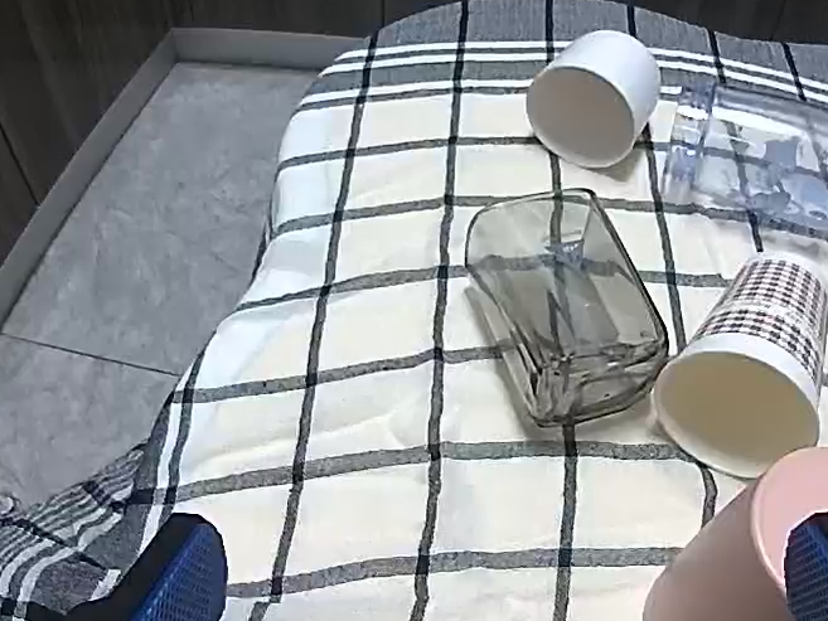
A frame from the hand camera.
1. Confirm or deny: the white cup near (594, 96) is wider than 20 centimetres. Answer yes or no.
No
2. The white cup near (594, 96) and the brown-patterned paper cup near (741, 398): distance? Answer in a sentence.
I'd say 19.5 centimetres.
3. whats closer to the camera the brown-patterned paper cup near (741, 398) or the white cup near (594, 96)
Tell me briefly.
The brown-patterned paper cup, I think.
